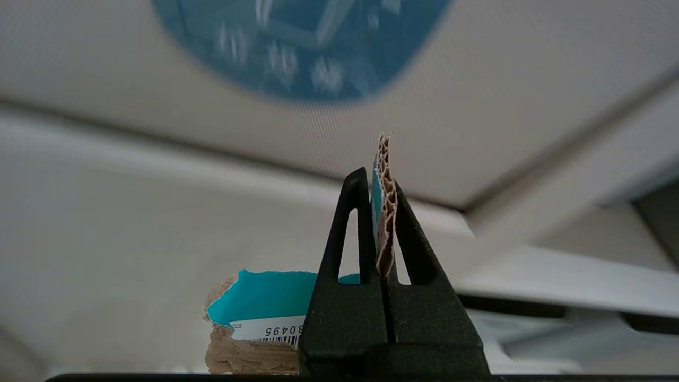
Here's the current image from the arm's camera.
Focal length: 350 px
Between the spot at column 503, row 106 and the spot at column 323, row 17, the one that lies farther from the camera is the spot at column 503, row 106.
The camera is separated from the spot at column 224, row 102 by 0.16 m.
Weighing the spot at column 76, row 360 against the spot at column 546, row 215 for camera distance, the nearer is the spot at column 546, row 215.
